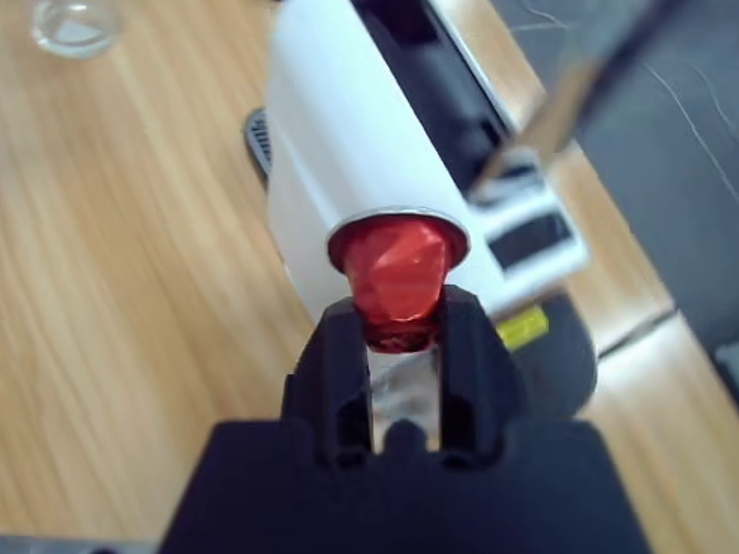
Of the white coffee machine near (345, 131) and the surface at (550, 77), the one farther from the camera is the surface at (550, 77).
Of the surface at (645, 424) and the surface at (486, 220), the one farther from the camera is the surface at (645, 424).
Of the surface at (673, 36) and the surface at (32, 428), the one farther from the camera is the surface at (673, 36).
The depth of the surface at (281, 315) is 38 cm.
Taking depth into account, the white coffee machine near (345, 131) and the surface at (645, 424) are 45 cm apart.
